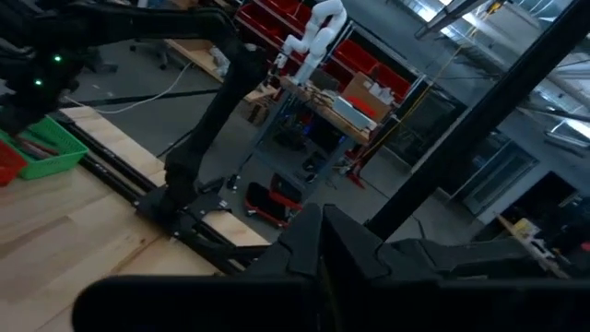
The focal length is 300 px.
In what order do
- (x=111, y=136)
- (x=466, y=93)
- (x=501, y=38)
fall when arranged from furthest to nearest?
(x=466, y=93) → (x=501, y=38) → (x=111, y=136)

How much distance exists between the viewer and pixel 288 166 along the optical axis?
2.477 meters

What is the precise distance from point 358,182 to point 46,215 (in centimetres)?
424.4

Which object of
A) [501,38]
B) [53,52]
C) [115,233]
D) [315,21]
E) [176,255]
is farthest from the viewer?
[501,38]

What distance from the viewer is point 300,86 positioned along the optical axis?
2.121 m

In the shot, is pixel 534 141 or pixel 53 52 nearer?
pixel 53 52

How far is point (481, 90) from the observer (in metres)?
4.463

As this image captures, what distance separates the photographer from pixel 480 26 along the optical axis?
134.64 inches

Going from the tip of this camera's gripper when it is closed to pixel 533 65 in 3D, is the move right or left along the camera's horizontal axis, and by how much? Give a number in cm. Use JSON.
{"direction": "right", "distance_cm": 32.4}

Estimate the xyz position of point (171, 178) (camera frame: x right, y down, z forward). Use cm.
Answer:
(-25.3, 2.0, 60.3)

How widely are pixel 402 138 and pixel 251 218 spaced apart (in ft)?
11.829

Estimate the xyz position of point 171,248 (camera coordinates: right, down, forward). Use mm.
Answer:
(-262, 166, 619)

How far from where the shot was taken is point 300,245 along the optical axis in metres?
0.072

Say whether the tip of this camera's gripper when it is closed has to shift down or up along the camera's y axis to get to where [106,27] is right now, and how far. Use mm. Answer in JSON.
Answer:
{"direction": "up", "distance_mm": 228}

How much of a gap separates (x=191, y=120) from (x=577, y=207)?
230.34 inches

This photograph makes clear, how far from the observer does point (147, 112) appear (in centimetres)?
262.9

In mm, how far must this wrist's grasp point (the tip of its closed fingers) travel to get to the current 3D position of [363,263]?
45

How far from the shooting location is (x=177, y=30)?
47.1 cm

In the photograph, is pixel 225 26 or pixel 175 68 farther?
pixel 175 68

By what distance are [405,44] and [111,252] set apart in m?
4.691

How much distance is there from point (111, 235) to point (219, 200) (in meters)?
0.283

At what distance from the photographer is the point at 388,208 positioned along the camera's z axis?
0.533 meters

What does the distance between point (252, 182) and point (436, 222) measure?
3764 millimetres

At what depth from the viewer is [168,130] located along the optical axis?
2.588 metres

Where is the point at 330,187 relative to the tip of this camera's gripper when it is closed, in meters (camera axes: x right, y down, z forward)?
(0.406, 0.217, 3.602)

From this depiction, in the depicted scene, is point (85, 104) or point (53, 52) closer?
point (53, 52)

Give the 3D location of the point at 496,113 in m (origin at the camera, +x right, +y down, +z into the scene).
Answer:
(0.298, -0.082, 0.441)
